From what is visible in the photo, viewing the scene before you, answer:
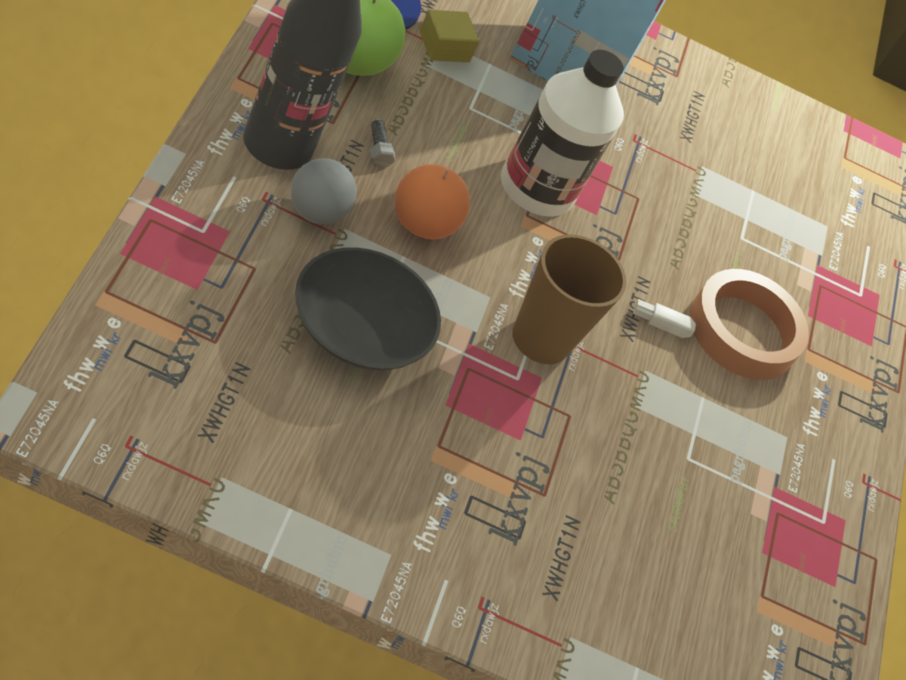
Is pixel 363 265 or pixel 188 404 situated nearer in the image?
pixel 188 404

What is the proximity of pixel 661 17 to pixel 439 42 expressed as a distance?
1.427 m

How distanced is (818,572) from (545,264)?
319 mm

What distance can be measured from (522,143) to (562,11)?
0.157 meters

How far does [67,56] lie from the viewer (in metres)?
2.321

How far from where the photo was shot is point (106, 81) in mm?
2317

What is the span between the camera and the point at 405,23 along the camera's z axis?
1525 mm

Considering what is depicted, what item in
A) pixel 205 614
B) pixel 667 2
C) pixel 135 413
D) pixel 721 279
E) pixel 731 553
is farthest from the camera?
pixel 667 2

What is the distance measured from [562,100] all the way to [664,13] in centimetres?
155.8

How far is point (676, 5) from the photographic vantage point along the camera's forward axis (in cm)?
287.8

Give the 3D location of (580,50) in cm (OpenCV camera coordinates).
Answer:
(11.5, -26.1, 151.3)

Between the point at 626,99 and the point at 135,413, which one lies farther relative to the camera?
the point at 626,99

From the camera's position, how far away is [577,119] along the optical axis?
4.457 ft

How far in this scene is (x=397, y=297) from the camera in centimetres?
131.3

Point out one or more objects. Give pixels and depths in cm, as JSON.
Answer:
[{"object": "block", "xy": [448, 35], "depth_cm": 149.7}, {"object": "bolt", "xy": [381, 146], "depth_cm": 139.6}]

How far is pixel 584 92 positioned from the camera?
135.5cm

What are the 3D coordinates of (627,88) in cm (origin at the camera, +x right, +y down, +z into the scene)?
(16.4, -23.7, 158.3)

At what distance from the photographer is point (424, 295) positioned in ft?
4.284
